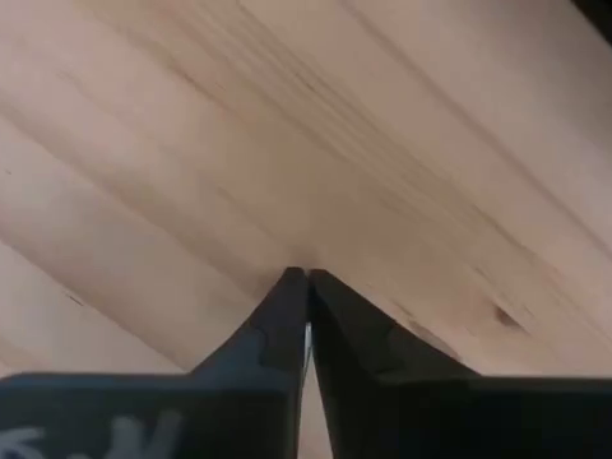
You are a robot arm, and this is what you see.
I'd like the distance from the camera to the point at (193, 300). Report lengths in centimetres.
9.7 centimetres
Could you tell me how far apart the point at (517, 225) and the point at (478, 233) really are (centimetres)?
0.9 centimetres
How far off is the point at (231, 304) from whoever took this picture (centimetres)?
9.8 centimetres
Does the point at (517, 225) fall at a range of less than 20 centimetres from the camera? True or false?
true
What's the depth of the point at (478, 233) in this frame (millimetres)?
99 millimetres
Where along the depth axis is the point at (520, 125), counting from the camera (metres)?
0.093 metres
